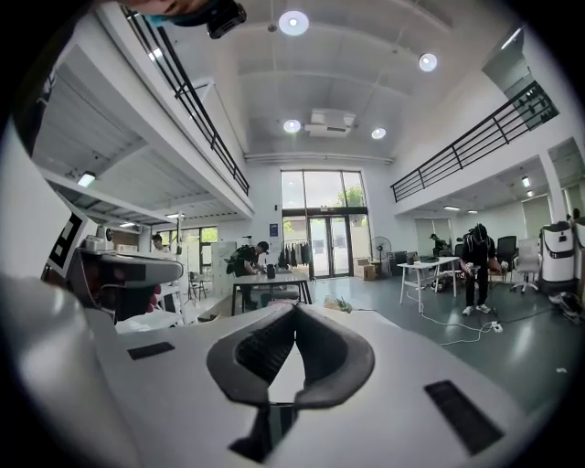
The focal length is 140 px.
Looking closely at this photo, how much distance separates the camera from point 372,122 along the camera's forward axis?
13.040ft

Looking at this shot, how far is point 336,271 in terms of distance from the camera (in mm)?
4997

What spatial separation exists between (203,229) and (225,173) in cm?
319.9

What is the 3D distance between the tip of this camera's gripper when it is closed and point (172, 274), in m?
0.154

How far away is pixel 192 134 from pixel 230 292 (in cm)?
424.6

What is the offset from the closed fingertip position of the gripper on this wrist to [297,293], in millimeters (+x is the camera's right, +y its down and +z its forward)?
(25, 919, 2050)

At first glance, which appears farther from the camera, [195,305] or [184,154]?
[195,305]

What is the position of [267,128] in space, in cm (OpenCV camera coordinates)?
(-104.8, -382.9, 423.0)

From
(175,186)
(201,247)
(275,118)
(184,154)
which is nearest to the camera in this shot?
(184,154)

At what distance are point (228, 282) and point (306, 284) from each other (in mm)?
3295

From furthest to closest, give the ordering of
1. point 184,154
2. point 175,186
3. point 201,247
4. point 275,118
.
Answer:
1. point 201,247
2. point 275,118
3. point 175,186
4. point 184,154

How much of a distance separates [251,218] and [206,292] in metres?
2.999

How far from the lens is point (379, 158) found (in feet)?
16.262

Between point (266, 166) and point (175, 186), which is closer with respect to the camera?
point (175, 186)

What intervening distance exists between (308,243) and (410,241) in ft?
14.170

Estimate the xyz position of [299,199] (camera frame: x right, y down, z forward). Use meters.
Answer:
(0.113, -1.325, 5.188)

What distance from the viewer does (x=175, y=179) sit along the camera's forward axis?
2133 millimetres

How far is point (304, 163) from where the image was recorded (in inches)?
205.49

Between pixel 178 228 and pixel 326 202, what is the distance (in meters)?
4.800

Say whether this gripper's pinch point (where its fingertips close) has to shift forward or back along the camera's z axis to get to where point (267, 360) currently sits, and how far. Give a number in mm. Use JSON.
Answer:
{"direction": "back", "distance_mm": 35}

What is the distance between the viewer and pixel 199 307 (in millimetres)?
2882

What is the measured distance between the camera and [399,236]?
480.6 centimetres

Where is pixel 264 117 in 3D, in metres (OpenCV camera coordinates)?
(-1.059, -3.901, 3.745)

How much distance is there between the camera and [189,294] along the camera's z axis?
3510mm

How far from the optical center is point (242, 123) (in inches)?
142.18

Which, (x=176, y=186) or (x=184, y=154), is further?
(x=176, y=186)

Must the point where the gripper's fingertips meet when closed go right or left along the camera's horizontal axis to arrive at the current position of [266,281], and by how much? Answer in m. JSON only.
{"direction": "left", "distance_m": 0.421}
